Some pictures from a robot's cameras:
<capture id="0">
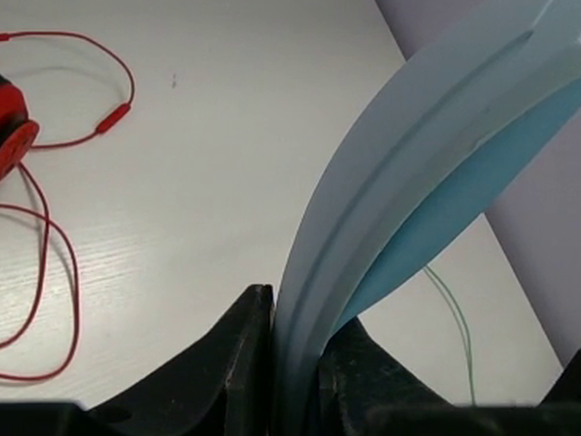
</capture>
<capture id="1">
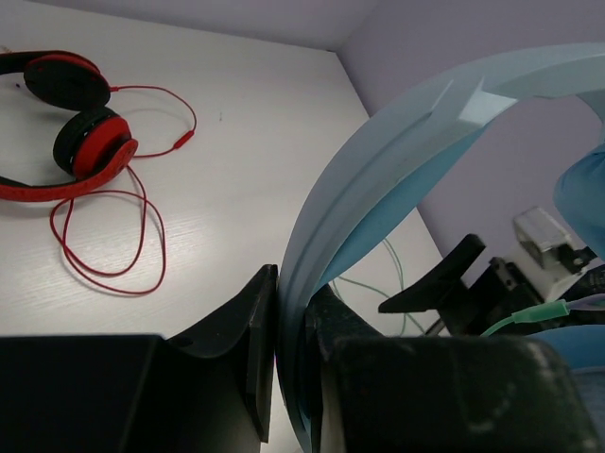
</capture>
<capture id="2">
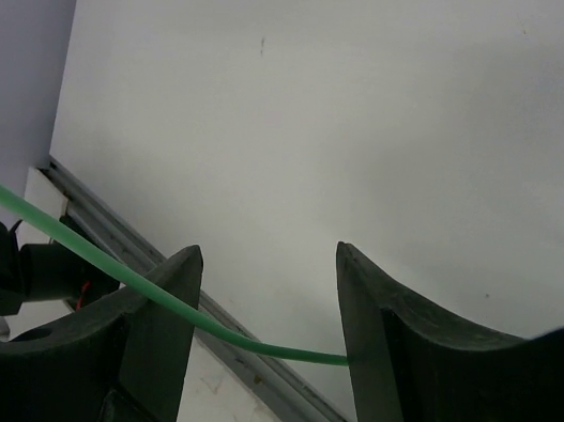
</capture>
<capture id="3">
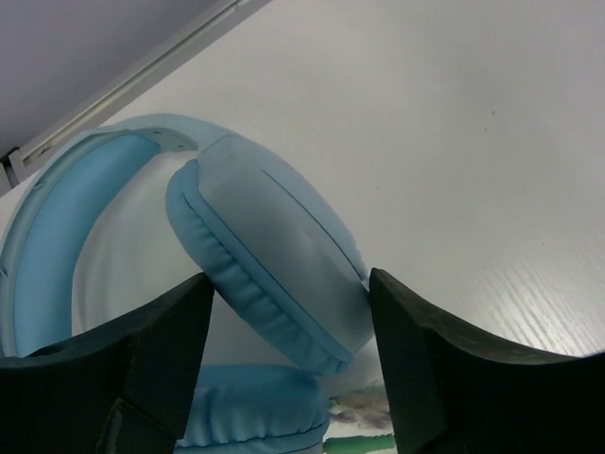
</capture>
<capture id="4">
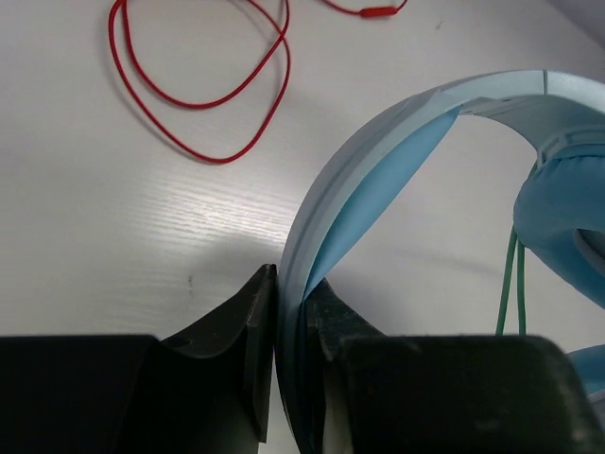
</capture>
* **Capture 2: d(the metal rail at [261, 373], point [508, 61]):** 22.3 cm
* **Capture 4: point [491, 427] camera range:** 2.9 cm
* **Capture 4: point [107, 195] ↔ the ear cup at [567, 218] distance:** 22.0 cm
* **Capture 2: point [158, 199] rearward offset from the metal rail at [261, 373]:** 10.9 cm
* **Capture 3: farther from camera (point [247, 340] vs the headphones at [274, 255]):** Point [247, 340]
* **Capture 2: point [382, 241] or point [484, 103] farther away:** Point [382, 241]
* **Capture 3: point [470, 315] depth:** 19.6 cm
